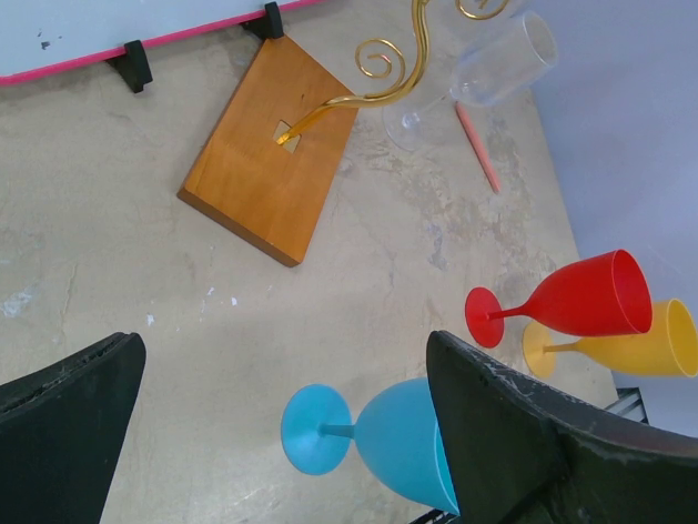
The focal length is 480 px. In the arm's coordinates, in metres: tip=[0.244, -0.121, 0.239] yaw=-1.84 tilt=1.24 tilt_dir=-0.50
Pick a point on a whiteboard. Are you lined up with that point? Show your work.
Whiteboard: at (24, 34)
Going straight down, the gripper lands at: (110, 390)
Gap right in the image ≈ -0.096 m
Gap up in the image ≈ 0.214 m
Image right, in the arm's axes = (cos(yaw), sin(yaw)) = (cos(-1.84), sin(-1.84)) = (-0.266, -0.964)
Image up, in the arm's axes = (-sin(yaw), cos(yaw)) = (0.964, -0.266)
Move = gap right × image right + gap up × image up = -0.096 × (-0.266, -0.964) + 0.214 × (0.964, -0.266) = (0.232, 0.036) m
Target = tip + move = (0.244, -0.121) + (0.232, 0.036) = (0.476, -0.085) m
Length of the move = √(0.232² + 0.036²) = 0.235 m
Lined up (within 0.02 m)? 0.235 ≥ 0.02, so no
